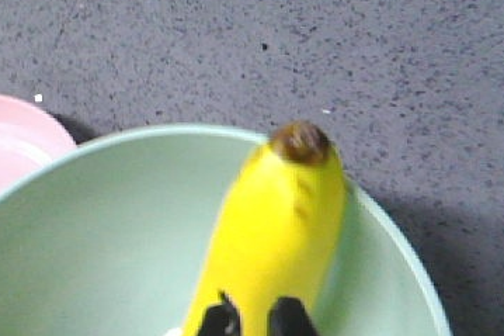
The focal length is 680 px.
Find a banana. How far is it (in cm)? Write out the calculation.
Location: (275, 238)
Endpoints: (206, 254), (315, 295)
Span in the image = sqrt((315 - 206)^2 + (295 - 254)^2) = 116 px
Real span ≈ 3.9 cm
Depth = focal length * real span / span in the image = 680 * 3.9 / 116 = 22.9 cm
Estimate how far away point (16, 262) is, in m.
0.28
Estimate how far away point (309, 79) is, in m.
0.38
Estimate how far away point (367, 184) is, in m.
0.33
